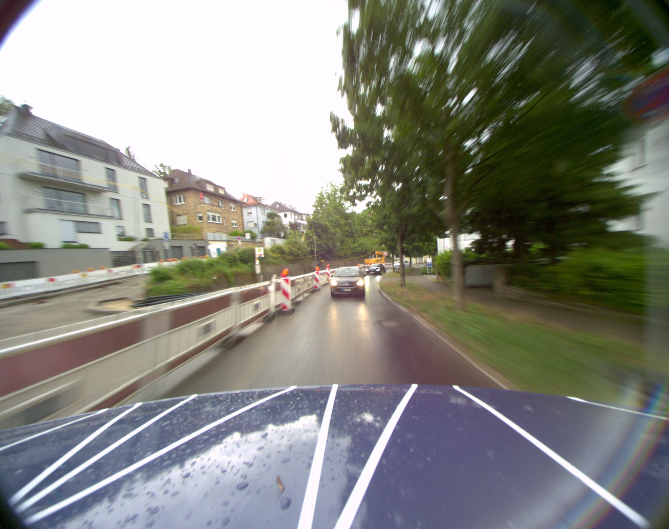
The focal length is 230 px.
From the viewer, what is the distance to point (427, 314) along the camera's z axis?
6565 mm

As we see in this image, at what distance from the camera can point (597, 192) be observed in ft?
23.6

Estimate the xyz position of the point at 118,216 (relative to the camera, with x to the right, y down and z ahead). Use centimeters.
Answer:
(-2397, -562, 2593)

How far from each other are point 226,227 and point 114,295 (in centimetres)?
2822

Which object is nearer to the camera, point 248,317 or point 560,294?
point 248,317

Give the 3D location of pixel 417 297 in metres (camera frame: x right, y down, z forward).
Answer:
(3.15, 1.18, 9.06)

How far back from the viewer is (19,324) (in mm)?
9923

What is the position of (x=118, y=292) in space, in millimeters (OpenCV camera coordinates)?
(-15548, 1771, 16773)

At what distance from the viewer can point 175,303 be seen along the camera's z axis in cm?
1308

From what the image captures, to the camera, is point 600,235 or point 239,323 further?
point 600,235

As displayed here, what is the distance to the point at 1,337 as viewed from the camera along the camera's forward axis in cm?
834

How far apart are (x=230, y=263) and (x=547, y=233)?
2041 cm

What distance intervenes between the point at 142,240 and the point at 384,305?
1194 inches

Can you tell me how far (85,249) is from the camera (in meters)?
19.5

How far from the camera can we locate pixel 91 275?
18.6 m

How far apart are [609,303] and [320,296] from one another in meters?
10.00

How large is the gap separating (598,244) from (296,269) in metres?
28.4

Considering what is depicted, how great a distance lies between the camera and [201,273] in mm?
16811

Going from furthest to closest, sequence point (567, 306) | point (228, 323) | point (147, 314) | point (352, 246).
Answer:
point (352, 246) > point (147, 314) > point (567, 306) > point (228, 323)

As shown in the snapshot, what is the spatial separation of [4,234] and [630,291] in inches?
1458

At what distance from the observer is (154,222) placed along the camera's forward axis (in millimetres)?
29178

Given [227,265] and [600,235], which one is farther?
[227,265]

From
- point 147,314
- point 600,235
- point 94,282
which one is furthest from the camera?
point 94,282
